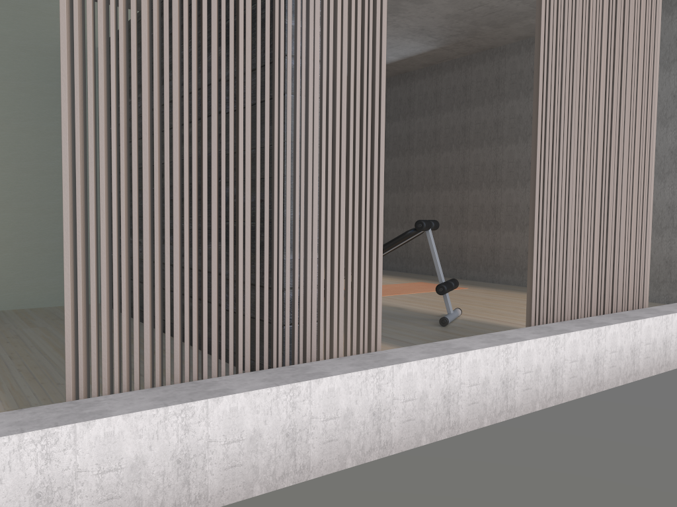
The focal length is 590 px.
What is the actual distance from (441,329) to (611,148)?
1.60m

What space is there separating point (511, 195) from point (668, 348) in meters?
3.78

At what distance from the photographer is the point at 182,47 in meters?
3.40

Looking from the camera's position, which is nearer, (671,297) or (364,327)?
(364,327)

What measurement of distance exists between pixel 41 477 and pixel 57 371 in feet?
5.26

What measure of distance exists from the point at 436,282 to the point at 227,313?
4363 millimetres

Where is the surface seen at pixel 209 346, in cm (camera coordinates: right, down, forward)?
(-71, 51, 320)

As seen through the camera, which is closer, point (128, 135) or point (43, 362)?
point (128, 135)

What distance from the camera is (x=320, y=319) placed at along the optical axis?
2045 mm

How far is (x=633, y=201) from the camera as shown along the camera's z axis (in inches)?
128

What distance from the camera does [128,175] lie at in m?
1.67

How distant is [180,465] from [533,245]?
6.21ft

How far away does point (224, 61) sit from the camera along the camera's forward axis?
1.78 meters

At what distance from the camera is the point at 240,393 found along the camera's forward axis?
1642 millimetres

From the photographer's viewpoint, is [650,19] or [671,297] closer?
[650,19]

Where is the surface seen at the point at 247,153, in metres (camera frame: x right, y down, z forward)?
(-0.29, -0.31, 1.84)

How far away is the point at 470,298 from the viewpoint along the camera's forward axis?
559cm

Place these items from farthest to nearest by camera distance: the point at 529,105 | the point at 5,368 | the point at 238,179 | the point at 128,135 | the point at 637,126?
the point at 529,105 > the point at 637,126 > the point at 5,368 > the point at 238,179 > the point at 128,135

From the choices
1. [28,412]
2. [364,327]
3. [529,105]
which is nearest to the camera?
[28,412]

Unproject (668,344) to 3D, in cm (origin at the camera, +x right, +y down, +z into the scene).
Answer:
(177, 49, 314)

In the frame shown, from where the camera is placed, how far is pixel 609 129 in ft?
10.1

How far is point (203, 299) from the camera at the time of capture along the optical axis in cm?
178

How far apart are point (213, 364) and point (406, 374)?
2.15 feet
